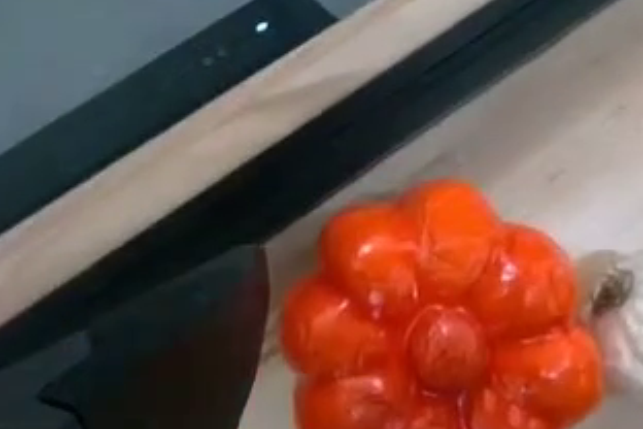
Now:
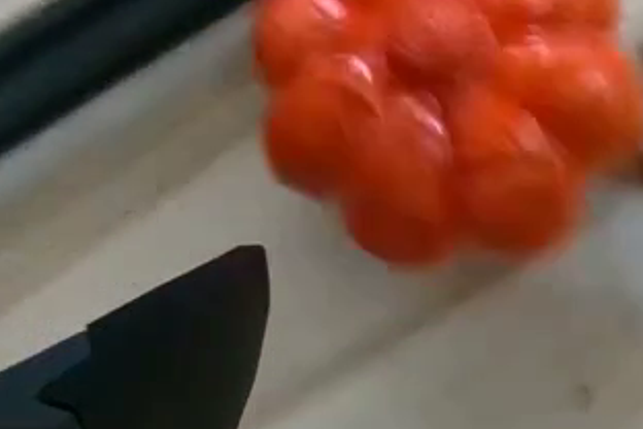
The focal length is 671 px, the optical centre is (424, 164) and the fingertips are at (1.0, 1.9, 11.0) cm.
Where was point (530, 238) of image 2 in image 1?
out of view
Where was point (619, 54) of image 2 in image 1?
[583, 340]
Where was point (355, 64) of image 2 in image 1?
[380, 375]
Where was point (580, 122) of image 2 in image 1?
[558, 408]
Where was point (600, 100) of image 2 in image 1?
[574, 393]
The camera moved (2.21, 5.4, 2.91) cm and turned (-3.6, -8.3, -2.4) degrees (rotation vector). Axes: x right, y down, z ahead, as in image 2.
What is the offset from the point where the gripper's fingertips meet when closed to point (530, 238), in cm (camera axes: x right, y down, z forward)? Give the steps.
Same point in image 1: out of view, so can't triangulate
Depth by eye ≈ 12.5 cm
Right of the camera = (x - centre x) * depth / focal length = (530 - 424) * 12.5 / 671 = 2.0 cm
Down from the camera = (y - centre y) * depth / focal length = (238 - 164) * 12.5 / 671 = 1.4 cm
From the fingertips = (right, down, depth) - fingertips = (2.0, 1.4, 12.5) - (1.0, 1.9, 11.0) = (1.0, -0.5, 1.5) cm
If I closed now, would that point be between the fingertips? no
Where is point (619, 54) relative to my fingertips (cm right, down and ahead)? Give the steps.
Same point in image 1: (583, 340)
Lens distortion: small
Without the rotation = (583, 340) rotated by (3.6, 8.3, 2.4) degrees = (680, 311)
Shift in y = 311 - 54 = 257 px
Pixels from centre = 311 - 164 = 147 px
Depth = (focal length * move down - pixels from centre * move ahead) / shift = (671 * 5.4 - 147 * 2.91) / 257 = (3623.4 - 427.77) / 257 = 3195.63 / 257 = 12.4 cm
Right of the camera = (x - centre x) * depth / focal length = (619 - 424) * 12.4 / 671 = 3.6 cm
Down from the camera = (y - centre y) * depth / focal length = (54 - 164) * 12.4 / 671 = -2.0 cm
From the fingertips = (right, down, depth) - fingertips = (3.6, -2.0, 12.4) - (1.0, 1.9, 11.0) = (2.6, -3.9, 1.4) cm
If I closed now, would that point be between the fingertips? no
